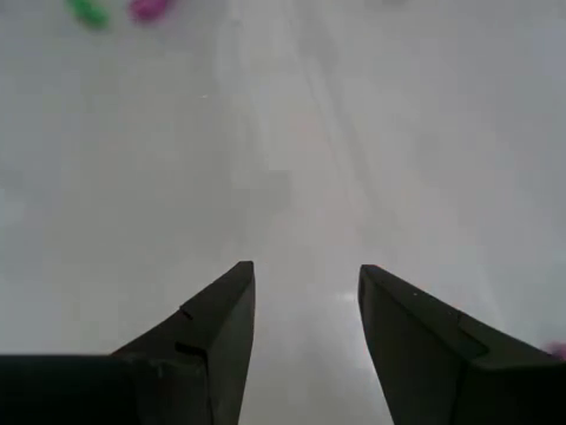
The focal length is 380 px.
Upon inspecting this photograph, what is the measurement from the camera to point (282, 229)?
20.3 cm

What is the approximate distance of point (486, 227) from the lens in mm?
198

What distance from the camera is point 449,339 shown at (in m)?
0.064

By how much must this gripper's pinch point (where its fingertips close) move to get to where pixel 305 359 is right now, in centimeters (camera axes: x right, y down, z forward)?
(0.2, 4.8, 6.6)

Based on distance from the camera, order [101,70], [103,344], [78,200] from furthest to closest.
[101,70] > [78,200] > [103,344]

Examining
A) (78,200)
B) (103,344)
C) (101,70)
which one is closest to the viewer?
(103,344)

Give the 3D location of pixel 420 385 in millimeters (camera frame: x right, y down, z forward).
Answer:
(25, 32, 70)

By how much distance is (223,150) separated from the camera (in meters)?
0.224

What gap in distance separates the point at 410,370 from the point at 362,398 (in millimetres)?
107

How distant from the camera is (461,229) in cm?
19.8

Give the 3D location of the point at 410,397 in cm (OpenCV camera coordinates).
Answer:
(2.5, 3.6, 7.4)

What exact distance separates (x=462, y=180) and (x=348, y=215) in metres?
0.066

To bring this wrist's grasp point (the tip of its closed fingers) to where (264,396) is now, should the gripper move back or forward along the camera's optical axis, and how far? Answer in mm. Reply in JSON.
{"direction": "forward", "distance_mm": 60}

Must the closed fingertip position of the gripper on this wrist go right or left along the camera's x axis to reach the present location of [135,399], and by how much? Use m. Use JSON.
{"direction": "left", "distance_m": 0.022}

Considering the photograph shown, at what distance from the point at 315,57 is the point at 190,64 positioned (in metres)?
0.082

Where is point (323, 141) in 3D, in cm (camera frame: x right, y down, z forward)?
(2.3, -4.1, 22.4)

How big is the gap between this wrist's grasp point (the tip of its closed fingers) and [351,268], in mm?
88

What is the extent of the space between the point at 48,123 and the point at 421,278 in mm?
238

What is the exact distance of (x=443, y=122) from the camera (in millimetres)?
225

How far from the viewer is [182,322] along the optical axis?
6.9cm

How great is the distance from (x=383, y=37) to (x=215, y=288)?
0.227 meters

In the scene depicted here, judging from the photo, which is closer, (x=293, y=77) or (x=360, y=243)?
(x=360, y=243)

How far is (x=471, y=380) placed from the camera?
5.6 centimetres

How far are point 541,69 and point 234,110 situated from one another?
0.189 m

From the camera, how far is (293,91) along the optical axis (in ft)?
0.783

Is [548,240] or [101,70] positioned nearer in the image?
[548,240]

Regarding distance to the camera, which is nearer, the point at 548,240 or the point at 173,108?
the point at 548,240
